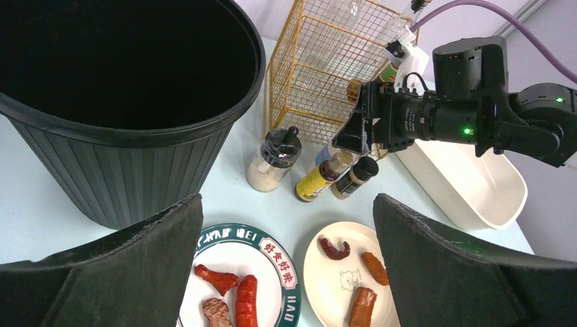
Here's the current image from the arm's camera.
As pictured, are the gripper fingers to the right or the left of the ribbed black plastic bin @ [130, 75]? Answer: Right
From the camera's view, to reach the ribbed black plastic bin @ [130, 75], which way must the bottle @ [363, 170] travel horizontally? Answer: Left
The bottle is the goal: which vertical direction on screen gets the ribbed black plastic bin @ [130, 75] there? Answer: Down
